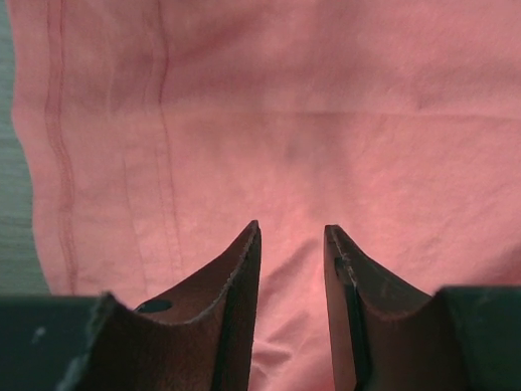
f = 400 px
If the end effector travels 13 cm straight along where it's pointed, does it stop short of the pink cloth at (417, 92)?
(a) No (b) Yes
a
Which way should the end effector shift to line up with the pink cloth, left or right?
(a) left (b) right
b
